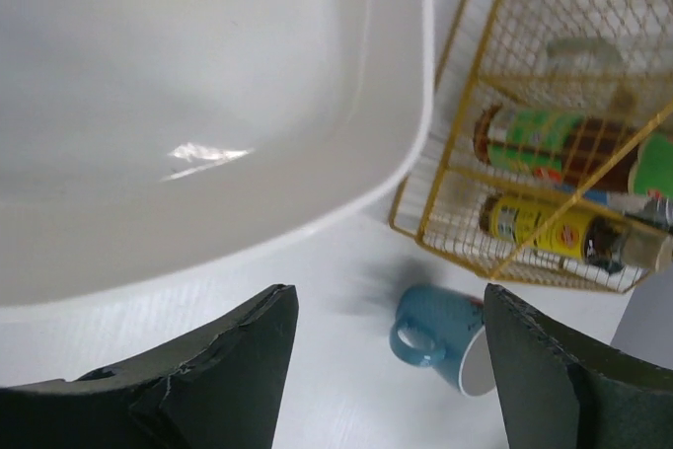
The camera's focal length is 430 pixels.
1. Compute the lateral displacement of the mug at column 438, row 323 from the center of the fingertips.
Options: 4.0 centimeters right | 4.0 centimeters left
4.0 centimeters right
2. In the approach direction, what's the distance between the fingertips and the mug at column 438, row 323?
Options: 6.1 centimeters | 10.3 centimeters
10.3 centimeters
